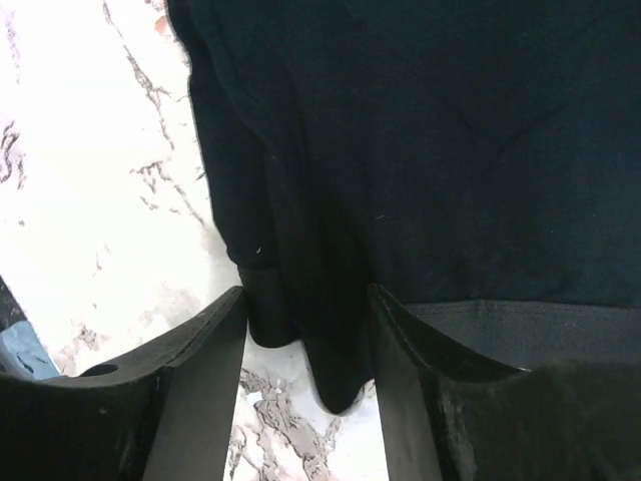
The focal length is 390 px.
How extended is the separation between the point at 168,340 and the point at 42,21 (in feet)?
0.355

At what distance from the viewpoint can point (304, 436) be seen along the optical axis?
0.580 ft

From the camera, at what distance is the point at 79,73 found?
126mm

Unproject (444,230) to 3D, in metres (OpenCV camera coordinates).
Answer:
(0.043, -0.004, 0.141)

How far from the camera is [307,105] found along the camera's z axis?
12.7cm

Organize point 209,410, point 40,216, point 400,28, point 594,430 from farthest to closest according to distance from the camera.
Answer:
point 40,216
point 400,28
point 209,410
point 594,430

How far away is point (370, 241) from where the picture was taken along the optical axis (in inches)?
5.55

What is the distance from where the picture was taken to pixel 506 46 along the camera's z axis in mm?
121

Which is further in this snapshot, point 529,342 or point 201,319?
point 529,342

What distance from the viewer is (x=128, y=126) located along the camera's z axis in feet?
0.433

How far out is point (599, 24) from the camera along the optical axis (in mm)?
120

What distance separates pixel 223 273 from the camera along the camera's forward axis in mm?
150

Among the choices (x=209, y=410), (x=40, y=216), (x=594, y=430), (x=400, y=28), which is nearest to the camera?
(x=594, y=430)

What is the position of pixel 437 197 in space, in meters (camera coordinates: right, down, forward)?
(0.040, -0.016, 0.137)

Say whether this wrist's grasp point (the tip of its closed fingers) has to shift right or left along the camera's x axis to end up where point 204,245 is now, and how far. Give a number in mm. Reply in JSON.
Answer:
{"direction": "left", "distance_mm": 38}

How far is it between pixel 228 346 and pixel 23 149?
9.9cm

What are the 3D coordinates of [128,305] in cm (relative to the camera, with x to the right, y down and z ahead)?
(-7.6, 2.4, 15.2)

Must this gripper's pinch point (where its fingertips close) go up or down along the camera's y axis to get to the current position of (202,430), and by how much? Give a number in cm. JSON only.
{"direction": "down", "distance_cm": 2.3}

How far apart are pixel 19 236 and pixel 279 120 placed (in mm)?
105

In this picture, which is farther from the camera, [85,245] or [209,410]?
[85,245]

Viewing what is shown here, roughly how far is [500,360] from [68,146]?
0.588ft

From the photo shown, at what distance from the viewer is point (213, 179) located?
0.447ft

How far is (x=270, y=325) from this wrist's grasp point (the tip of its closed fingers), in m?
0.018

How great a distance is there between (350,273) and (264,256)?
0.032 meters

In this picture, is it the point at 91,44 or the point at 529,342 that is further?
the point at 529,342

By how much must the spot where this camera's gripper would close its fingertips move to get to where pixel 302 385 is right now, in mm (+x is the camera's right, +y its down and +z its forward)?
(-3, 41, 19)

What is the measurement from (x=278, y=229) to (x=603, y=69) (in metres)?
0.117
